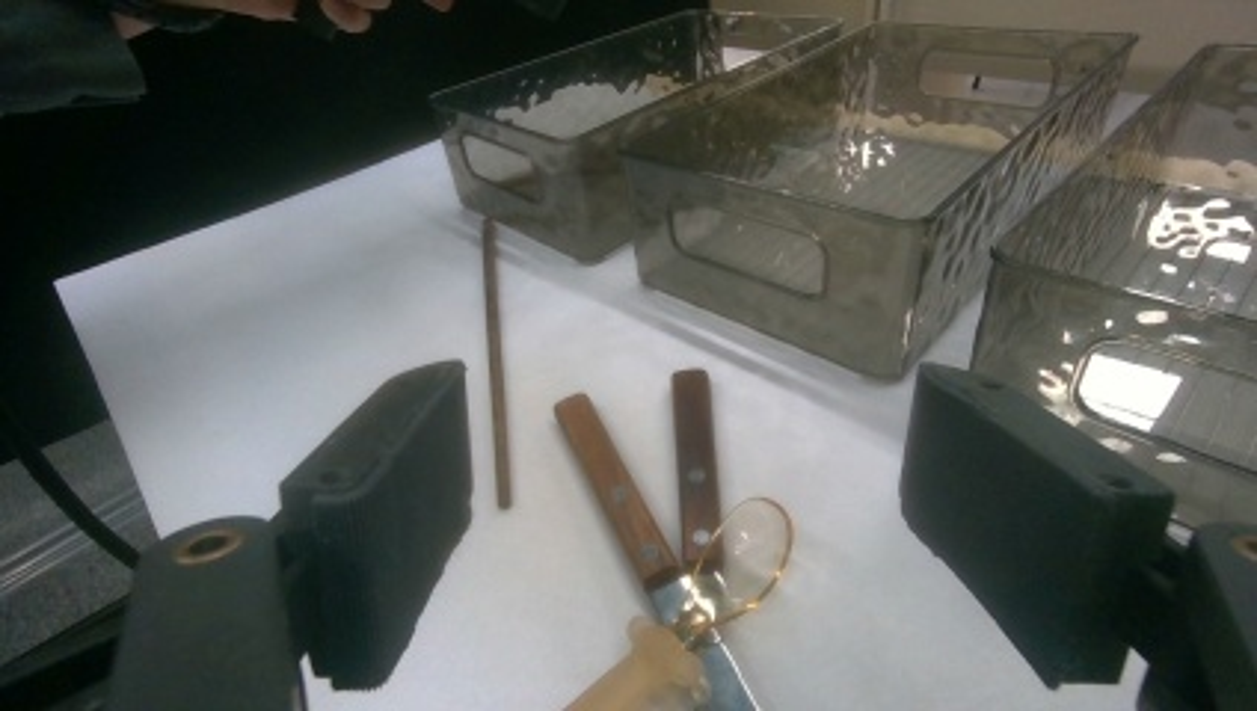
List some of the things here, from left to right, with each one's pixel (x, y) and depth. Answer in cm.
1. brown wooden stick: [490, 271], 38.3 cm
2. clear gray plastic bin: [532, 146], 35.4 cm
3. wooden handled knife: [653, 561], 21.0 cm
4. clear gray plastic bin: [704, 191], 28.1 cm
5. clear gray plastic bin: [1125, 300], 17.7 cm

